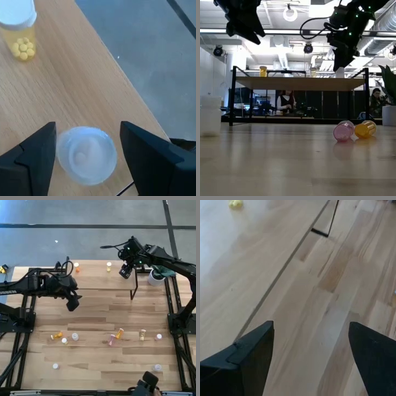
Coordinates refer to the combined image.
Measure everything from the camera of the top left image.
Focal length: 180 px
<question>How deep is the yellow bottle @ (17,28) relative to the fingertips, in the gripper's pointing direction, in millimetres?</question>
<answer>19</answer>
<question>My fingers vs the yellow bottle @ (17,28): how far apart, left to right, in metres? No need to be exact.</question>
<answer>left: 0.04</answer>
